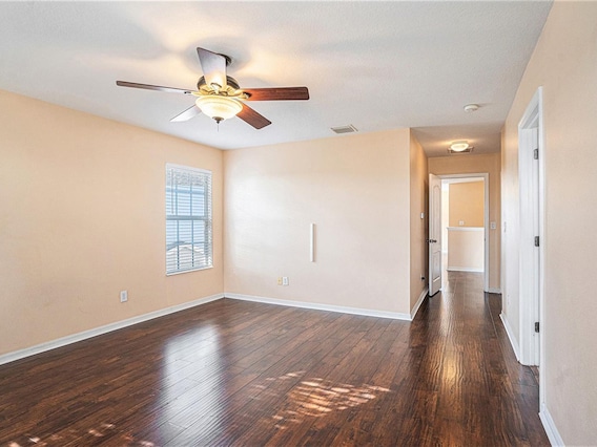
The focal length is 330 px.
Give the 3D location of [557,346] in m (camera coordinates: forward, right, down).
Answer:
(1.73, 1.42, 0.68)

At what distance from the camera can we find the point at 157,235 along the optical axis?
4.51 meters

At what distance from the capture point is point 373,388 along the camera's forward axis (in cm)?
243

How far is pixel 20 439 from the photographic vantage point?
1.97 meters

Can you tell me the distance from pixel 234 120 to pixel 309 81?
1.38 meters

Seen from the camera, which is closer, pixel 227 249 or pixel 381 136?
pixel 381 136

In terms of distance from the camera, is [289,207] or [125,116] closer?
[125,116]

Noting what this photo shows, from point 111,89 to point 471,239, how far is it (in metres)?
8.28

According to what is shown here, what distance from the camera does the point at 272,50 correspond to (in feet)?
7.51

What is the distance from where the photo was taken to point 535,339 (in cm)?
269

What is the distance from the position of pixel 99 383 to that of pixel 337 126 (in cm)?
356

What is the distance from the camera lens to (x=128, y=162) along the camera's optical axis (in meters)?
4.13

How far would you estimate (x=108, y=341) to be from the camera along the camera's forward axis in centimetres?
355

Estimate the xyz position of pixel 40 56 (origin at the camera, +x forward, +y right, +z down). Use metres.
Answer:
(2.45, -1.88, -1.22)

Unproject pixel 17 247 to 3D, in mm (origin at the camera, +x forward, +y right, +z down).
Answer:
(3163, -2635, 222)

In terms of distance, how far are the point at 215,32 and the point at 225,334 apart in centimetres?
299

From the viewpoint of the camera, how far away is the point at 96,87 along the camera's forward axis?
299 centimetres

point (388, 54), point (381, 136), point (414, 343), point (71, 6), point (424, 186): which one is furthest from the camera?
point (424, 186)

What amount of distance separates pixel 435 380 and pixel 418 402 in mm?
394

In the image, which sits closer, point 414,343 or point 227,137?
point 414,343

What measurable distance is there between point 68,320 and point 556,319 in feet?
14.0

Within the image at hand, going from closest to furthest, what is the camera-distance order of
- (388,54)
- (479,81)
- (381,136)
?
(388,54), (479,81), (381,136)

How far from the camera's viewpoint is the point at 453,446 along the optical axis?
1.77 meters
